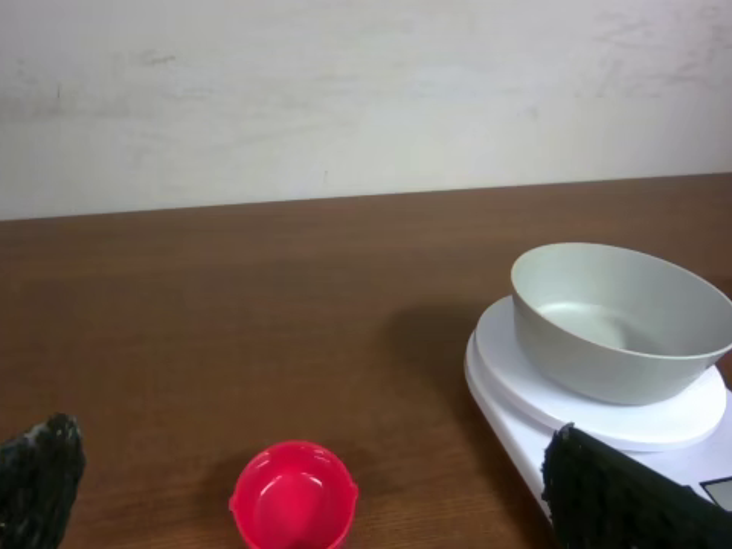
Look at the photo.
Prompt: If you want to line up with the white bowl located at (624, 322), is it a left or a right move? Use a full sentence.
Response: With respect to the fingers, the white bowl located at (624, 322) is located on the right.

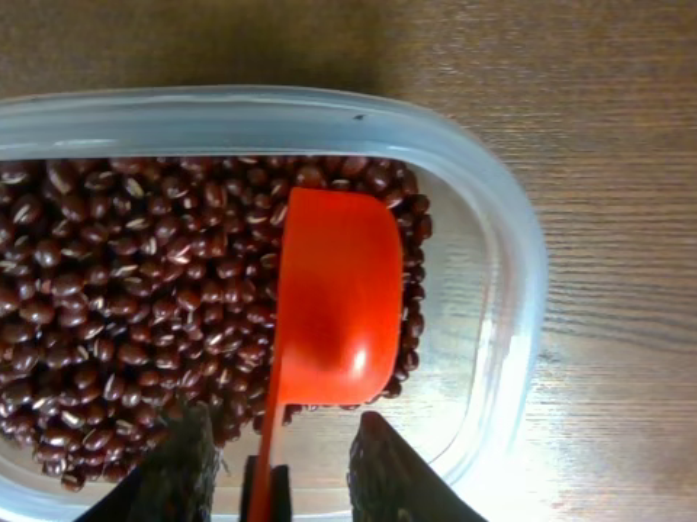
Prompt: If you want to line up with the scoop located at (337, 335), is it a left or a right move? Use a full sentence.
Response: With respect to the fingers, the scoop located at (337, 335) is located on the right.

